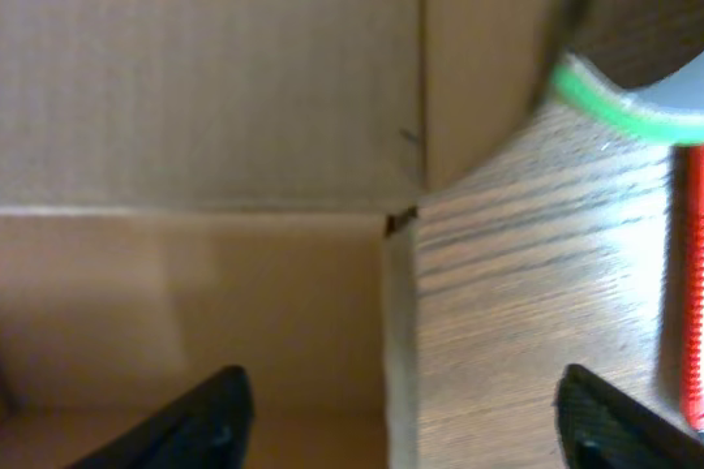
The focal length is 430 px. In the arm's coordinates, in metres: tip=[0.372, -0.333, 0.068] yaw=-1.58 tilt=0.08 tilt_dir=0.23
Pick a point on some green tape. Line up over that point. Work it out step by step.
Green tape: pixel (673, 130)
Where the gripper would land: (411, 251)
Offset right in the picture ~ 0.061 m
Offset up in the picture ~ 0.054 m
Picture right, in the arm's axes = (cos(yaw), sin(yaw)) = (cos(-1.58), sin(-1.58)) = (-0.009, -1.000)
Picture up, in the arm's axes = (-sin(yaw), cos(yaw)) = (1.000, -0.009)
Move = offset right * picture right + offset up * picture up = 0.061 * (-0.009, -1.000) + 0.054 * (1.000, -0.009) = (0.053, -0.061) m
New position = tip + move = (0.372, -0.333) + (0.053, -0.061) = (0.425, -0.394) m
Length of the move = sqrt(0.053**2 + (-0.061)**2) = 0.081 m
Lined up before the move (within 0.02 m)? 0.081 >= 0.02, so no
